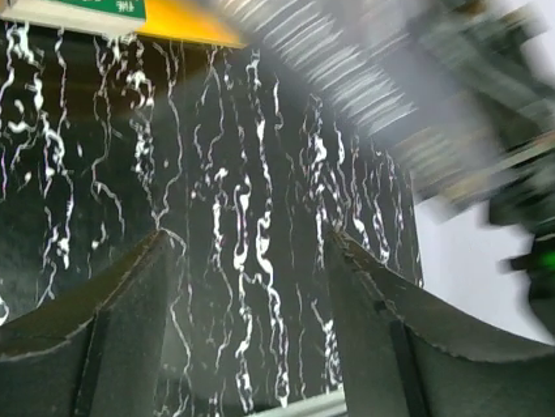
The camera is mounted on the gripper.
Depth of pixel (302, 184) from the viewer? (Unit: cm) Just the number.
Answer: 74.0
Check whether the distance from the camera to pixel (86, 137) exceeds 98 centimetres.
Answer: No
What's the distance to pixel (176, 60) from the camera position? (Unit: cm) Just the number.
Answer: 60.8
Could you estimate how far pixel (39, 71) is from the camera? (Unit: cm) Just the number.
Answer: 48.3
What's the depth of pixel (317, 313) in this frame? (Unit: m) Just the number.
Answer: 0.720
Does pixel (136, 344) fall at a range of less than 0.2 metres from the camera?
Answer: Yes
